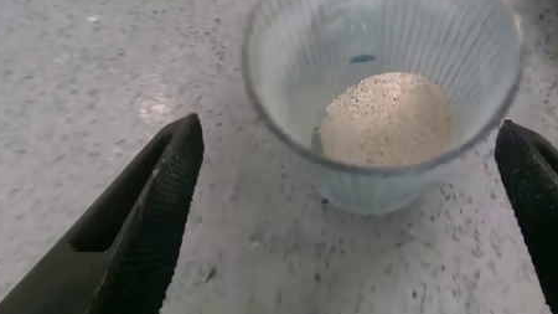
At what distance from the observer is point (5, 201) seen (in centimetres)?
25.0

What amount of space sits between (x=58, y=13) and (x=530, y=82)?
0.309 m

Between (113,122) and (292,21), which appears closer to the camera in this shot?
(292,21)

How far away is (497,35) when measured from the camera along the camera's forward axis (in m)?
0.118

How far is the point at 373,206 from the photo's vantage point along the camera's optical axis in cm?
18.7

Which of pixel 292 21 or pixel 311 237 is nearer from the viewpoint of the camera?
pixel 292 21

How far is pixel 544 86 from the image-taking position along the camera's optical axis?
20.7 cm

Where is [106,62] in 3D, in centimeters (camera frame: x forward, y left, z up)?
(26.8, 11.2, 6.1)

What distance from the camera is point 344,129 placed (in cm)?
21.5

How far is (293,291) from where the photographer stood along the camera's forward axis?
20.3cm

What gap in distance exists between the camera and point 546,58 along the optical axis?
0.212 meters

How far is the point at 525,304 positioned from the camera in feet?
0.589

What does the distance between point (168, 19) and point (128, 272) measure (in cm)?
22.6

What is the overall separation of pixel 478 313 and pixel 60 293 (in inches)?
7.08

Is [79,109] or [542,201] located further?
[79,109]

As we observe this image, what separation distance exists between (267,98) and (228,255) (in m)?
0.109

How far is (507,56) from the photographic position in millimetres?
114

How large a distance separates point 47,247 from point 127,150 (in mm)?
68

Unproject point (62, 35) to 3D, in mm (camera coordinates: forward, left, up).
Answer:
(282, 146, 83)

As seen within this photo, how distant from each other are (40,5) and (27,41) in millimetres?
30

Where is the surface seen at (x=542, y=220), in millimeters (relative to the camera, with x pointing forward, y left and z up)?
(92, -64, -15)

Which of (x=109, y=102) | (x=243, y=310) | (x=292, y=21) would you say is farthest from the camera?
(x=109, y=102)

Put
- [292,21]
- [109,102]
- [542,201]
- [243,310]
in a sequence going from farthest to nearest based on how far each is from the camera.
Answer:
1. [109,102]
2. [243,310]
3. [292,21]
4. [542,201]
